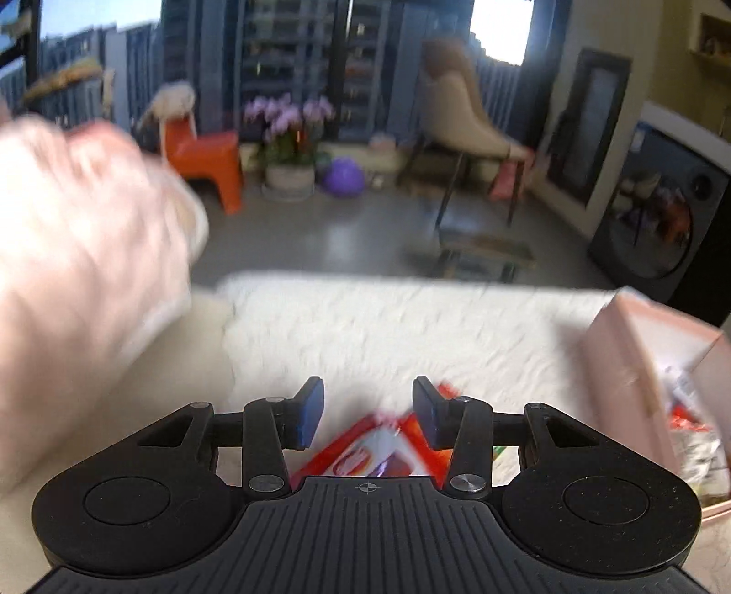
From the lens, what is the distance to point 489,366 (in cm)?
25.4

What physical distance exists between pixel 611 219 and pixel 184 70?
2.47 meters

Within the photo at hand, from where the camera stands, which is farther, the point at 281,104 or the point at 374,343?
the point at 281,104

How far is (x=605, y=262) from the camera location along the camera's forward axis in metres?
1.43

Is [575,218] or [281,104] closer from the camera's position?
[281,104]

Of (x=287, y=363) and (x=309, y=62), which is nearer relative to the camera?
(x=287, y=363)

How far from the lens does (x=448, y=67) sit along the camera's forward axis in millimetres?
1136

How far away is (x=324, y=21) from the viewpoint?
1.40 metres

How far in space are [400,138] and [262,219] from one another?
3.060ft

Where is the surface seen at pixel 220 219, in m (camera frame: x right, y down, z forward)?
(-0.667, -0.381, 1.454)

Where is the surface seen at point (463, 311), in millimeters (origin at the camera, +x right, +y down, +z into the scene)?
(88, 9, 298)

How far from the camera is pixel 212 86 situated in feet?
5.06

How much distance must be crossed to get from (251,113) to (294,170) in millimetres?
358

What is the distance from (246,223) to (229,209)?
159 mm

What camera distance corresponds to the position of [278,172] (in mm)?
1543

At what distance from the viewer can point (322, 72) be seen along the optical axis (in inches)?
63.34

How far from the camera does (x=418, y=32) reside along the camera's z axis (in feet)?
4.78

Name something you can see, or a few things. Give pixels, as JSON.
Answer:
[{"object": "red packet", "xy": [378, 449]}]
